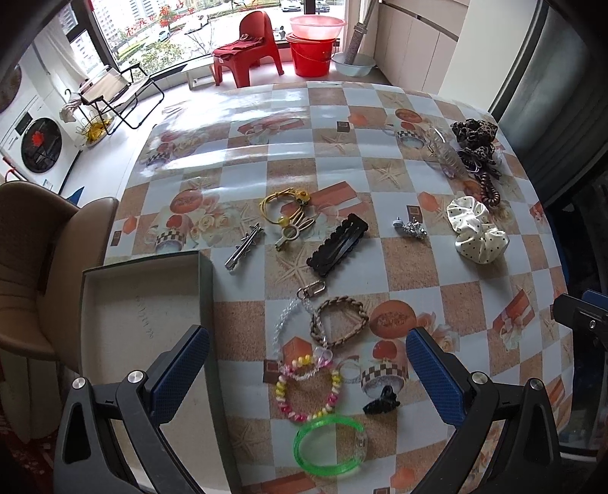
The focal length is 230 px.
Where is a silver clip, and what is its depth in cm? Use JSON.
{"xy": [244, 246], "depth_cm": 25.5}
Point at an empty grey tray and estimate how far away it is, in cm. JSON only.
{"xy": [113, 281], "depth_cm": 24.1}
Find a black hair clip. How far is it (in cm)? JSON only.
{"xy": [338, 245], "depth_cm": 25.5}
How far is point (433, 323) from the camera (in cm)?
22.8
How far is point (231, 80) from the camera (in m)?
1.347
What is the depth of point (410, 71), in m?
0.871
